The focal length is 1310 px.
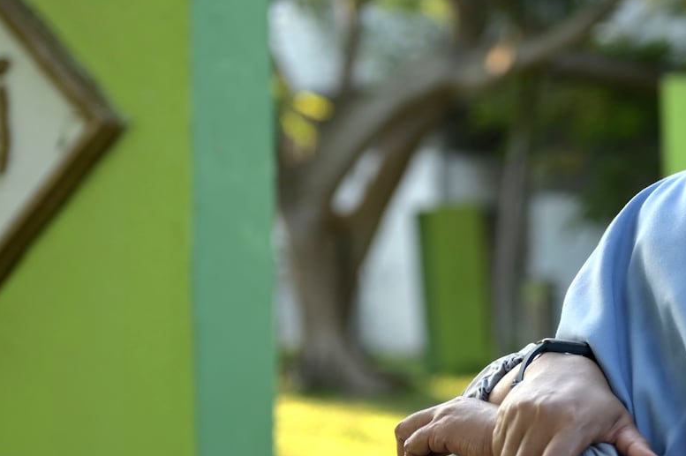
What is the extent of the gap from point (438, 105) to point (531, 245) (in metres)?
8.34

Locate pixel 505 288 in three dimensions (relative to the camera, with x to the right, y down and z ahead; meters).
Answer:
(1.74, 0.65, 13.98)

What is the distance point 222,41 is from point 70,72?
306 mm

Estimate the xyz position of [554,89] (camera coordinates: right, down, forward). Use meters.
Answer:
(2.33, -1.53, 14.35)

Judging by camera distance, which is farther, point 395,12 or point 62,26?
point 395,12

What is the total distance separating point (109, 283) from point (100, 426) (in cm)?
29

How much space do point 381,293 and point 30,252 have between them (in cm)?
1878

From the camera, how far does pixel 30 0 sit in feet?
9.18

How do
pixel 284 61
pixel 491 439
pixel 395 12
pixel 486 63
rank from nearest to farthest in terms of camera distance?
pixel 491 439, pixel 486 63, pixel 284 61, pixel 395 12

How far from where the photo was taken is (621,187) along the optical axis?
12580 millimetres

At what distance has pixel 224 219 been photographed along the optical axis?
2641 mm

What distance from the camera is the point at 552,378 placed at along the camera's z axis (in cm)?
124

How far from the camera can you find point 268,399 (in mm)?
2698

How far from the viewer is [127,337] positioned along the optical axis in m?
2.66

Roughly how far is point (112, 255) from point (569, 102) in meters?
12.0

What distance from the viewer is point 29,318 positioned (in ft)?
9.13

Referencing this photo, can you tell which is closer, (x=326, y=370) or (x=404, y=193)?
(x=326, y=370)

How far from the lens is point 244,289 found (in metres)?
2.67

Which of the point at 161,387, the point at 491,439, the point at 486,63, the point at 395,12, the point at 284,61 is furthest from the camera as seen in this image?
the point at 395,12

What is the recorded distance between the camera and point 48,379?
2.76 meters

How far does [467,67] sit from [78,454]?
9247mm

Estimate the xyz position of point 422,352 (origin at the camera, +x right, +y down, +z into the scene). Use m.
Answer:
(1.16, 1.82, 19.10)

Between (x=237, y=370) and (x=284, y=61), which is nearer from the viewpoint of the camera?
(x=237, y=370)
